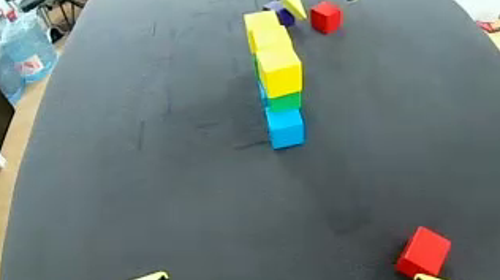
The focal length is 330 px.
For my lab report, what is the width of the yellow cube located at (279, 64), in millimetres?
34 mm
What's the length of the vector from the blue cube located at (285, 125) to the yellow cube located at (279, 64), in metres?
0.06 m
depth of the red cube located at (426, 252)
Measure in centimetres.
23 cm
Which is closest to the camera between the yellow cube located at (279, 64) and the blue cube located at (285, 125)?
The yellow cube
